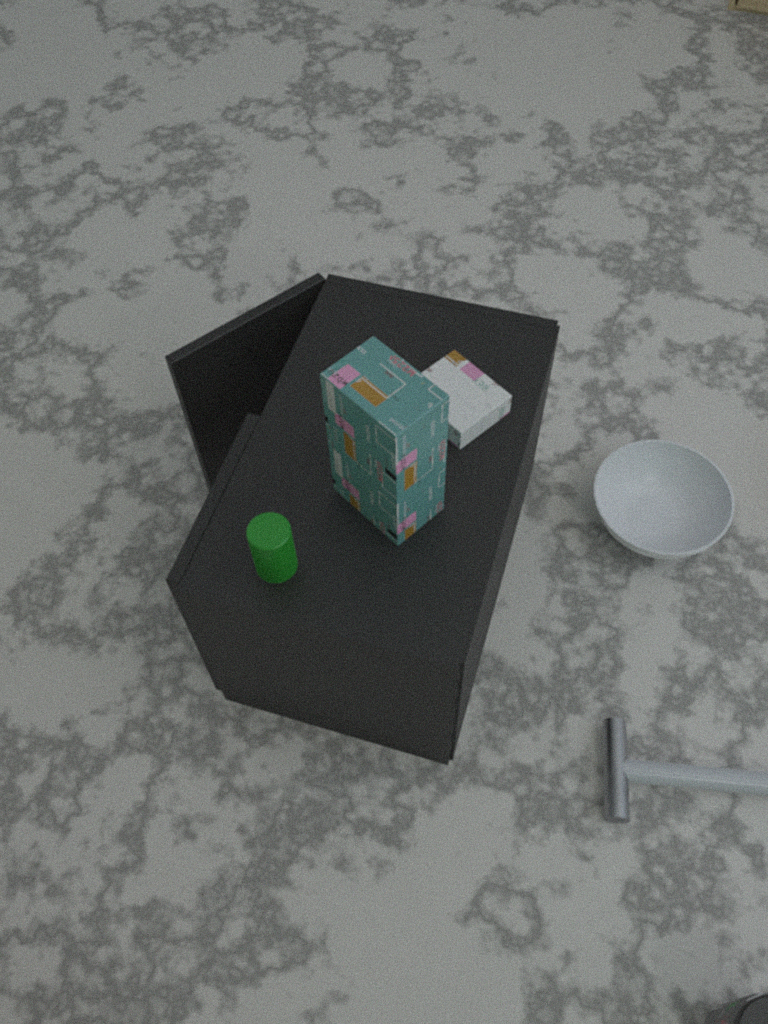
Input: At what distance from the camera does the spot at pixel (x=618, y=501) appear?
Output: 122.0 centimetres
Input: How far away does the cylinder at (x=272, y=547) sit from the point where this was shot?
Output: 81.2 centimetres
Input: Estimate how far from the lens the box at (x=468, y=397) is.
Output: 94.3 centimetres
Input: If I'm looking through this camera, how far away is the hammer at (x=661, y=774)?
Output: 101.0 centimetres
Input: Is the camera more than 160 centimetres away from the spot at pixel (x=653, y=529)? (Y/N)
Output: N
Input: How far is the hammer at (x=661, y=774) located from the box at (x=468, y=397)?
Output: 46.0 centimetres
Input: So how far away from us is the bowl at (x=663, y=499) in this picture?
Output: 122.5 centimetres
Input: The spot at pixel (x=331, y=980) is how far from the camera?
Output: 93.2 centimetres
